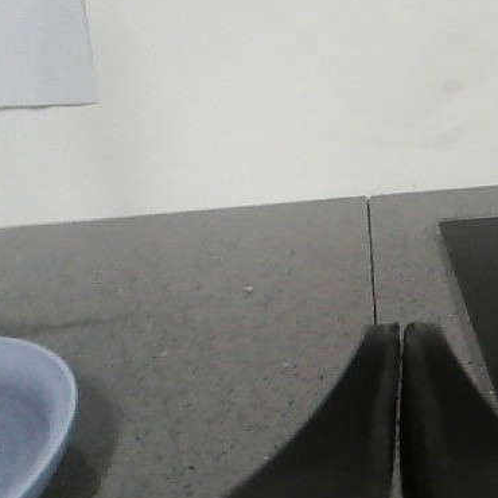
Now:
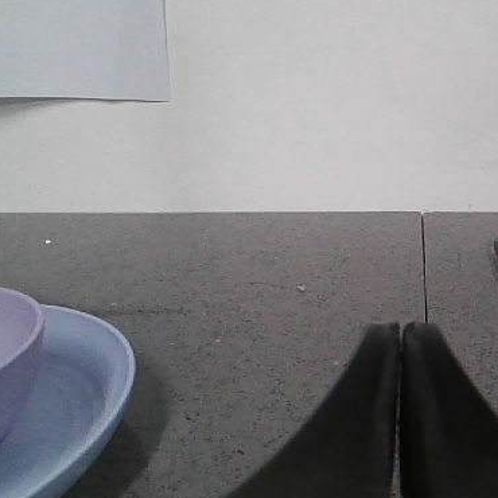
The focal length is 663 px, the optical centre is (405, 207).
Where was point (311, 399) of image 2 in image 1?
[261, 405]
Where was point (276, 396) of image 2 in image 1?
[225, 406]
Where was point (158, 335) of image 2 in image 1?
[102, 353]
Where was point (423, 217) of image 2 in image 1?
[369, 201]
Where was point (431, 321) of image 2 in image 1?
[379, 311]
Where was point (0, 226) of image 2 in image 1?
out of view
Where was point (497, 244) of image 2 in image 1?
[442, 224]
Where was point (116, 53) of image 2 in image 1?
[34, 58]
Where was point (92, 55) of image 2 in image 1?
[9, 63]
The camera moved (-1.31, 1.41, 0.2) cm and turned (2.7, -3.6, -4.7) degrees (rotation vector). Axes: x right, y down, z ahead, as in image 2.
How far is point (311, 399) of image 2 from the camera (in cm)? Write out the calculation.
Match in image 1: (261, 405)
Lens distortion: small
With the camera's turn undone = (261, 405) rotated by (-2.7, 3.6, 4.7) degrees = (285, 426)
Parallax in y = 426 − 399 = 27 px
Pixels from centre = 426 − 207 = 219 px
Depth = (focal length × move down − pixels from centre × move ahead) ÷ parallax = (663 × 1.41 − 219 × 0.2) ÷ 27 = (934.83 − 43.8) ÷ 27 = 891.03 ÷ 27 = 33.0 cm
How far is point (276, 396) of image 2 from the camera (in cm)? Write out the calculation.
Match in image 1: (225, 406)
Lens distortion: small
With the camera's turn undone = (225, 406) rotated by (-2.7, 3.6, 4.7) degrees = (250, 423)
Parallax in y = 423 − 396 = 27 px
Pixels from centre = 423 − 207 = 216 px
Depth = (focal length × move down − pixels from centre × move ahead) ÷ parallax = (663 × 1.41 − 216 × 0.2) ÷ 27 = (934.83 − 43.2) ÷ 27 = 891.63 ÷ 27 = 33.0 cm
